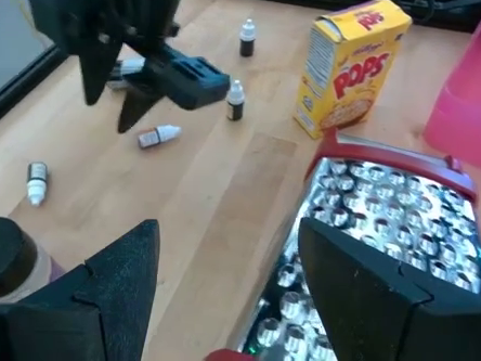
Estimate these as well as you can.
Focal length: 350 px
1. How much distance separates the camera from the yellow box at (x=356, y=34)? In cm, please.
It's 28.6 cm away.
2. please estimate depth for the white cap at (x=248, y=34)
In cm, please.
Depth: 45.6 cm.
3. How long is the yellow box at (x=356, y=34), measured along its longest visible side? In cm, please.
Somewhere around 13.5 cm.
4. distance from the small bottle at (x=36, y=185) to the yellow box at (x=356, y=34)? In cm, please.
Roughly 32.1 cm.
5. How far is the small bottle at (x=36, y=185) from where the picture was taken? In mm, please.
The small bottle at (x=36, y=185) sits about 343 mm away.
